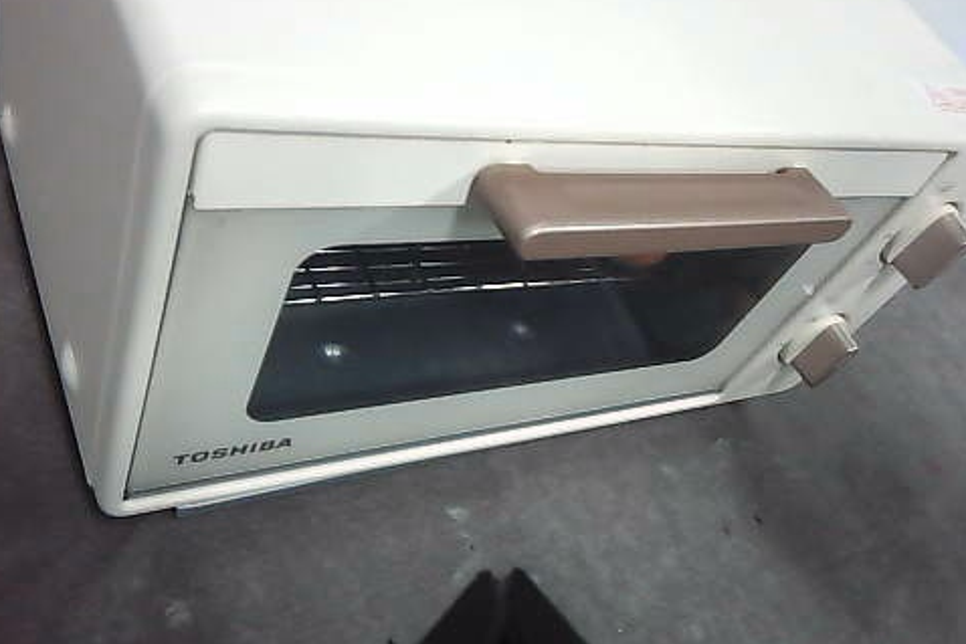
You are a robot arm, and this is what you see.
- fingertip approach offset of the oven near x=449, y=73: 143 mm
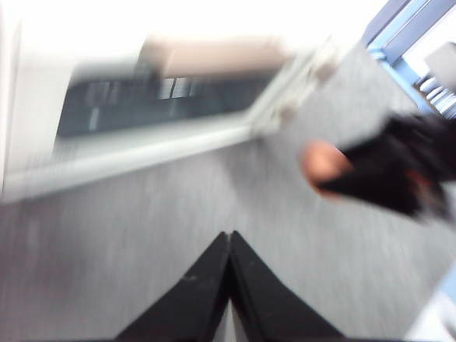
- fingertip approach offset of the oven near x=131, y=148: 231 mm
